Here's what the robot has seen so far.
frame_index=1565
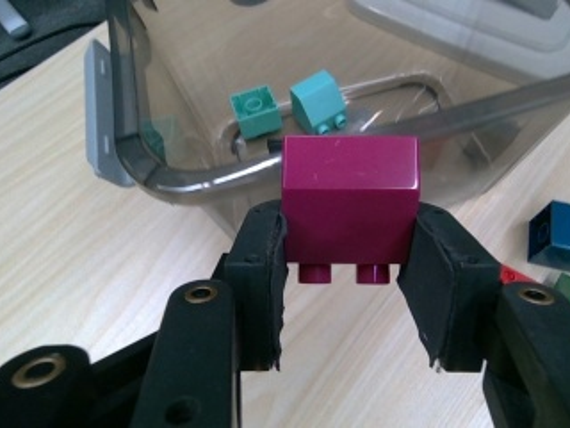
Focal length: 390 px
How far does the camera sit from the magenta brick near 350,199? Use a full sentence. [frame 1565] The range from the camera to the magenta brick near 350,199 is 9.3 centimeters.
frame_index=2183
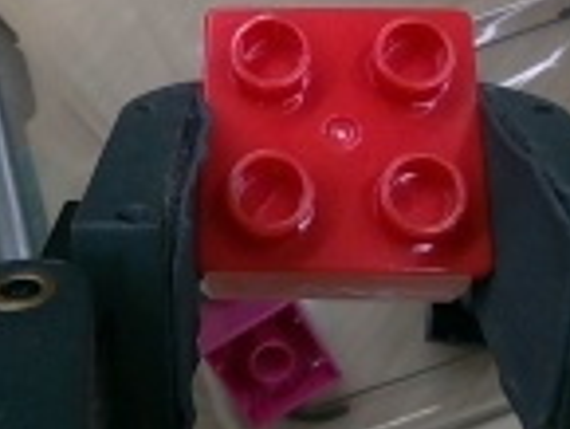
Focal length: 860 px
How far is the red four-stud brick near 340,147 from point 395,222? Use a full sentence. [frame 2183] Point 395,222 lies at a distance from the red four-stud brick near 340,147 of about 1.2 centimeters.
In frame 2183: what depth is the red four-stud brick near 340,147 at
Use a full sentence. Looking through the camera, the red four-stud brick near 340,147 is about 10.1 centimeters away.
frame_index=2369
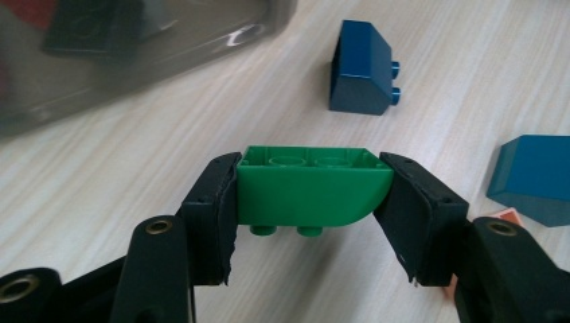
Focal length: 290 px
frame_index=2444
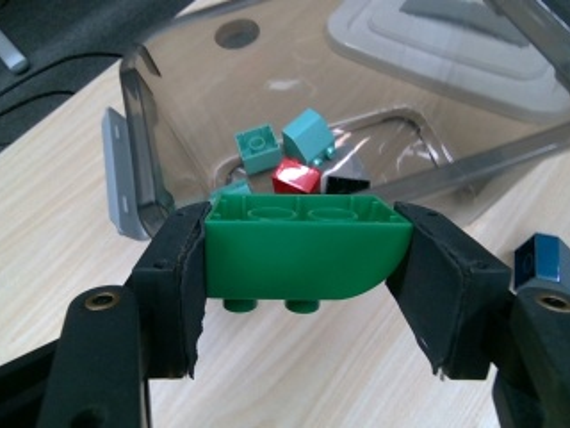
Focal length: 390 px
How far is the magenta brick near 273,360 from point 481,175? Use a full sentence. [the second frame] From the magenta brick near 273,360 to point 481,175 it is 17.2 centimeters.
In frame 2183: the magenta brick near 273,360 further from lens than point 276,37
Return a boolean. true
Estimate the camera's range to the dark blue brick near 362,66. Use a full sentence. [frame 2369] The image puts the dark blue brick near 362,66 at a depth of 13.0 centimeters.
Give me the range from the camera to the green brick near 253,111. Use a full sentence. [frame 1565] The green brick near 253,111 appears at a camera distance of 29.3 centimeters.
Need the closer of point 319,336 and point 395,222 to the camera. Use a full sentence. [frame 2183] Of point 395,222 and point 319,336, the one nearer the lens is point 395,222.
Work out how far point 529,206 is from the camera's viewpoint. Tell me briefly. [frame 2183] The depth at point 529,206 is 8.6 centimeters.
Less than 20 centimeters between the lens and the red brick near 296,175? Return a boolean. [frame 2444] false
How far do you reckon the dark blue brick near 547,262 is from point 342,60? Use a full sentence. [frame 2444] Measured point to point, the dark blue brick near 547,262 and point 342,60 are 21.2 centimeters apart.
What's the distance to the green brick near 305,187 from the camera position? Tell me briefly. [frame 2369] The depth at the green brick near 305,187 is 8.1 centimeters.
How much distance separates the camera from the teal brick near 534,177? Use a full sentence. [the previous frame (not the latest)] Looking through the camera, the teal brick near 534,177 is about 12.7 centimeters away.
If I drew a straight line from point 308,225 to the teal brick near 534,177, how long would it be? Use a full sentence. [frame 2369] From point 308,225 to the teal brick near 534,177 it is 11.3 centimeters.
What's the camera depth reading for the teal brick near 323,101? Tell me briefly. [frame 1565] The teal brick near 323,101 sits 28.5 centimeters from the camera.
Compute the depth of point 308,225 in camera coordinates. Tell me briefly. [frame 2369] The depth of point 308,225 is 8.3 centimeters.
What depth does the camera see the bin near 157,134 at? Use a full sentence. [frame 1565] Measured from the camera, the bin near 157,134 is 18.1 centimeters away.
